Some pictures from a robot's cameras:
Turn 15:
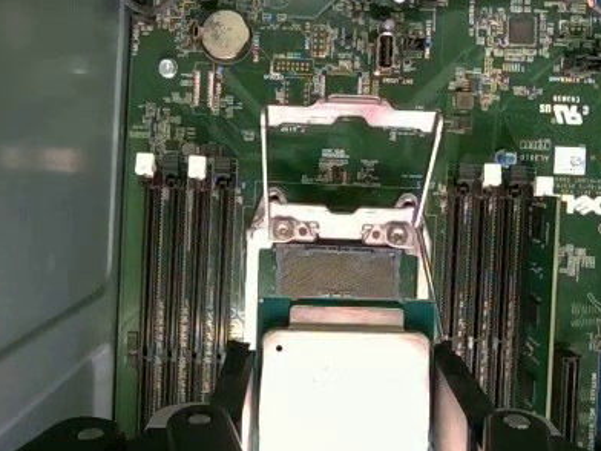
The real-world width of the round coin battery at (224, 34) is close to 0.02 m.
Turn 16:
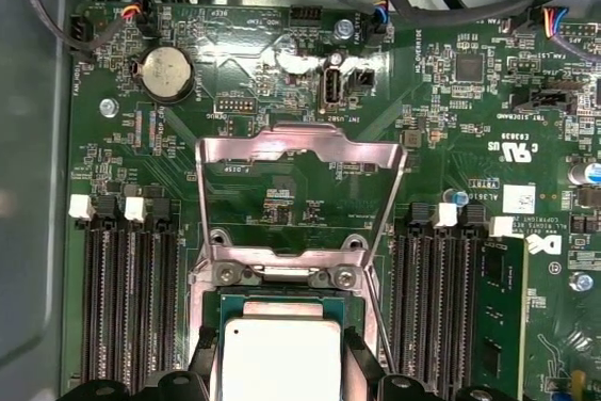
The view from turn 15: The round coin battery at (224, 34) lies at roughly 0.25 m from the camera.
